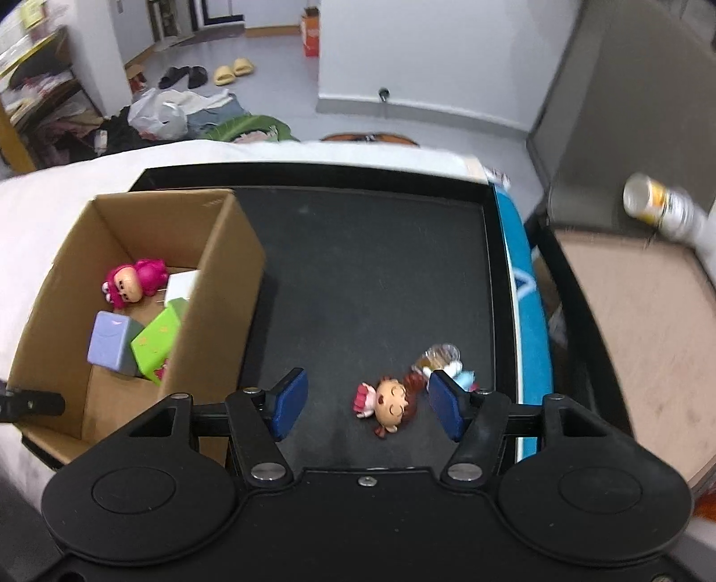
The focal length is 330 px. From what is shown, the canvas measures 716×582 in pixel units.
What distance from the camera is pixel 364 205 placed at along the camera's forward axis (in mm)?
335

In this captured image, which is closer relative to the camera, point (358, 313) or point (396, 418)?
point (396, 418)

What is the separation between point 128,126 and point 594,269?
145.7 centimetres

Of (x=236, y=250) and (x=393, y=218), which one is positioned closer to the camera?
(x=236, y=250)

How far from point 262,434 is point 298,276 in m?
0.229

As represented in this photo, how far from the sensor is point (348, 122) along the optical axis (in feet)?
3.943

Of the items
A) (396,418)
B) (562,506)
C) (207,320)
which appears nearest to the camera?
(562,506)

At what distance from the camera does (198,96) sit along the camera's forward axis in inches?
48.61

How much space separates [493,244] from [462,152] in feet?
3.399

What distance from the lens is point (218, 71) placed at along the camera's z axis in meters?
1.314

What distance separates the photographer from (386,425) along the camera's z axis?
0.212 metres

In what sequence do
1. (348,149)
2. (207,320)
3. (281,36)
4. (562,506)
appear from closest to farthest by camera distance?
(562,506), (207,320), (348,149), (281,36)

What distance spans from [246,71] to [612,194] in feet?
5.742

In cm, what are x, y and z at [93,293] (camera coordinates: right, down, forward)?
(-24.4, -0.5, 22.0)

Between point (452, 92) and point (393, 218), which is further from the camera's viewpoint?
point (452, 92)

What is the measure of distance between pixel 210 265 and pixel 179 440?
0.448 feet

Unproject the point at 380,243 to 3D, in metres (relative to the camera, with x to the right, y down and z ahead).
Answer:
(0.011, -0.051, 0.312)

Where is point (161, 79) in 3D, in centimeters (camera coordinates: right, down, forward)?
(-119.3, -126.0, 132.3)

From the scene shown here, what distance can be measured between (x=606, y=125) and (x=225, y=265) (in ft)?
1.662

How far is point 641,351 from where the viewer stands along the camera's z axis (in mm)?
293

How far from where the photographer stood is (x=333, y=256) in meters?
0.303

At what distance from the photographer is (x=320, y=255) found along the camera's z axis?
0.994 feet

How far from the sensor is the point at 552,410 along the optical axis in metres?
0.077
